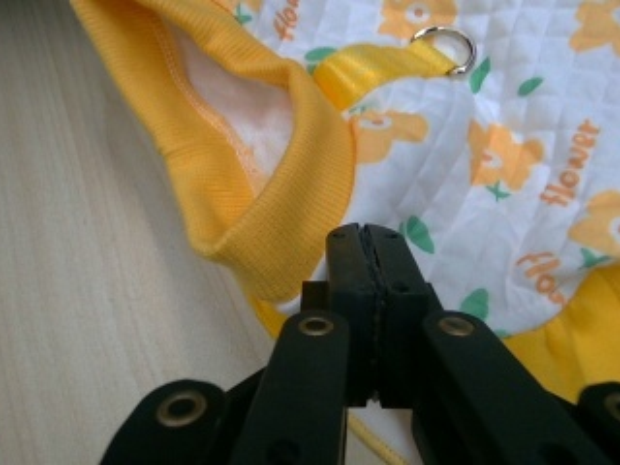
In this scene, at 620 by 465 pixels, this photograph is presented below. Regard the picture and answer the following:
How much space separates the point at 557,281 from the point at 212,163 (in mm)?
99

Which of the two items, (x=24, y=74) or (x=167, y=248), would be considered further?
(x=24, y=74)

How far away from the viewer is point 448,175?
11.3cm

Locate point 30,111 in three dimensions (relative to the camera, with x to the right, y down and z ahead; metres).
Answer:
(-0.113, -0.049, 0.174)

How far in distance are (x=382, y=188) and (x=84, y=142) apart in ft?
0.424

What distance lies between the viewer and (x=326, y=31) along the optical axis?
169 mm

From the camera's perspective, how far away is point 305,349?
6.3 cm

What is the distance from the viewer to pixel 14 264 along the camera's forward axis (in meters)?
0.147

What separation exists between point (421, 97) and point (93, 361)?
129 mm

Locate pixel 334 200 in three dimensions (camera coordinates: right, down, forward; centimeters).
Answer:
(0.6, -0.7, 9.5)

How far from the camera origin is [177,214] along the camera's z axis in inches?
5.98

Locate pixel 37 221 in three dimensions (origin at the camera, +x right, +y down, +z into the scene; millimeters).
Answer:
(-97, -4, 153)

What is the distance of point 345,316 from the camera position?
0.075 m

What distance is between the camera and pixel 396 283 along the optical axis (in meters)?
0.075

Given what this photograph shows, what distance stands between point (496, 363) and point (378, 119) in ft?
0.233

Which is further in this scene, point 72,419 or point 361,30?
point 361,30

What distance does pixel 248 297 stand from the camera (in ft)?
0.446

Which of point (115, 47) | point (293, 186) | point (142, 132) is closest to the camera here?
point (293, 186)

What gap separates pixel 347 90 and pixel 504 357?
3.61 inches

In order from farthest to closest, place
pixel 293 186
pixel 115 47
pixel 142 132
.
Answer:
pixel 142 132, pixel 115 47, pixel 293 186

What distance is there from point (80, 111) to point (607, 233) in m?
0.193

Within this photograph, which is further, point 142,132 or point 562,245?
point 142,132

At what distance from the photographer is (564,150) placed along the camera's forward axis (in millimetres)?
132
